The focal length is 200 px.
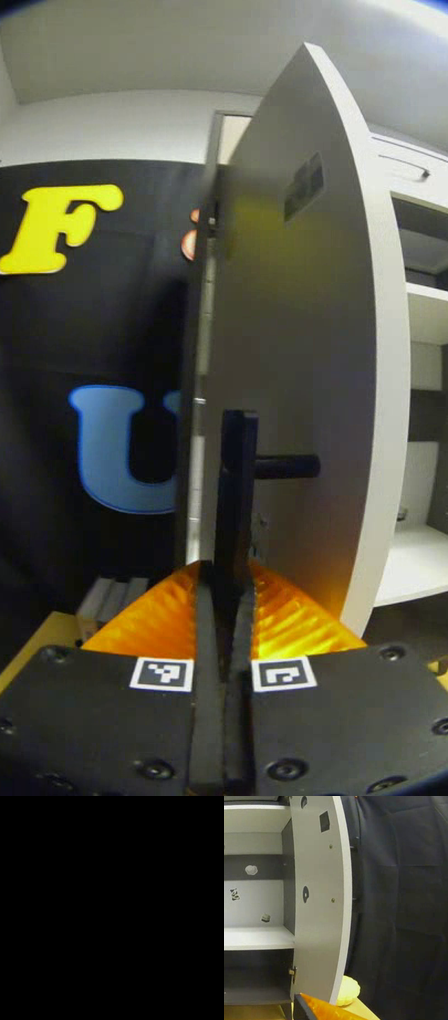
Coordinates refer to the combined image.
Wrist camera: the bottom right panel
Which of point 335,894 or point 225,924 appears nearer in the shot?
point 335,894

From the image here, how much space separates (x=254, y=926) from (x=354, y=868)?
37.9 cm

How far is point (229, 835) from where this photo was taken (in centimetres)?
31.6

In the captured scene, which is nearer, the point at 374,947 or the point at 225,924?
the point at 225,924

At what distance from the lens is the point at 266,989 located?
293mm

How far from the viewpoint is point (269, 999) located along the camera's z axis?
266 mm

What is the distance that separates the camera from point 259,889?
0.355 m

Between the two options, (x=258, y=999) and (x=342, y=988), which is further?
(x=342, y=988)

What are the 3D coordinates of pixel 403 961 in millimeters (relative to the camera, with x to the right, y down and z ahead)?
(210, 159, 519)

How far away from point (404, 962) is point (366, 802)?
0.594 meters

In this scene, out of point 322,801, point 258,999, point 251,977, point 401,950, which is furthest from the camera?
point 401,950

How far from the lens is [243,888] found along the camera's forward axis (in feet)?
1.115

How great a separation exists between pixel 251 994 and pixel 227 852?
1.006 ft

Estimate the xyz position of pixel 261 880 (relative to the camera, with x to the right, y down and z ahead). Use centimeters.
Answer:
(-14.3, -6.2, 35.5)

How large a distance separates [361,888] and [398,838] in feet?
0.712

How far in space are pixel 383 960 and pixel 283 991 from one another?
0.351m

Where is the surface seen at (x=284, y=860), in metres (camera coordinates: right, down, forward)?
(-0.092, -0.102, 0.347)

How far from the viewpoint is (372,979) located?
57.1cm

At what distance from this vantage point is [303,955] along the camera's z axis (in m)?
0.226

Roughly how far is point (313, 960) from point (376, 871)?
18.28 inches

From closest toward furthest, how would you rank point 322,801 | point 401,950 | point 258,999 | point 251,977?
point 322,801
point 258,999
point 251,977
point 401,950

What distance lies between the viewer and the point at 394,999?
511mm

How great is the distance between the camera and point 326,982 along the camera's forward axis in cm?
16.2
